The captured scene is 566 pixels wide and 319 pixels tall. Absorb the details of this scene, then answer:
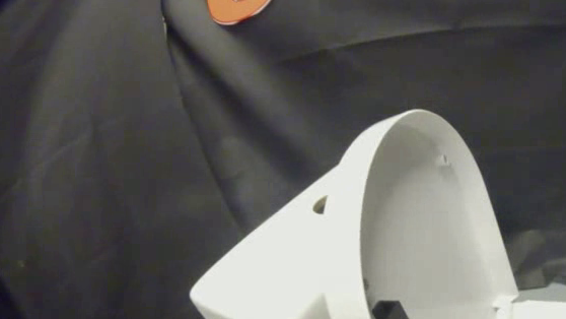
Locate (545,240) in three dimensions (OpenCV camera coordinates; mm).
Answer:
(876, 306, 815)

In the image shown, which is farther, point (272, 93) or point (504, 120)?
point (272, 93)

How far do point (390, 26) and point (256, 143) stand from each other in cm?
65.1

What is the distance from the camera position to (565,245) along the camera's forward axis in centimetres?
76.0

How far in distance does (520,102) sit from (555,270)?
709 mm

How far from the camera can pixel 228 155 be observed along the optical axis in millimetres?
1305

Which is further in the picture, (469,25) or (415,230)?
(469,25)

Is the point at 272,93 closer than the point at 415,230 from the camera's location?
No

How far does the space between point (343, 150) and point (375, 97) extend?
23.6 centimetres

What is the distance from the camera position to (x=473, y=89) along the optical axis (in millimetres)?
762

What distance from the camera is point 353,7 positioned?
830 millimetres

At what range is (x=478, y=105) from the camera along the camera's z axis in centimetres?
77.3

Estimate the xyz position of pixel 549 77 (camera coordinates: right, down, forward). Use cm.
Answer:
(65.7, -28.9, 62.9)

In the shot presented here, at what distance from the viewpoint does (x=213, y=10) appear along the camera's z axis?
1.051 m

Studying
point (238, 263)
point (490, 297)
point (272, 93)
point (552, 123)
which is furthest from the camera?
point (272, 93)

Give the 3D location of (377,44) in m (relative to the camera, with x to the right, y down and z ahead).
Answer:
(0.231, -0.375, 0.843)

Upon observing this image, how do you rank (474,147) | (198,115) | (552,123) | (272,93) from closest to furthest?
(552,123) → (474,147) → (272,93) → (198,115)

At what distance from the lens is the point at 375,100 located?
924 mm

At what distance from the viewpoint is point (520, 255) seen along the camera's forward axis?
0.874 metres

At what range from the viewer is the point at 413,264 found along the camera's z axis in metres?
0.311

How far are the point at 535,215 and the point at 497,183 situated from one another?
199 millimetres

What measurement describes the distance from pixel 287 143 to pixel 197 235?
0.574 meters

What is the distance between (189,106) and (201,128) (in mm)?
118
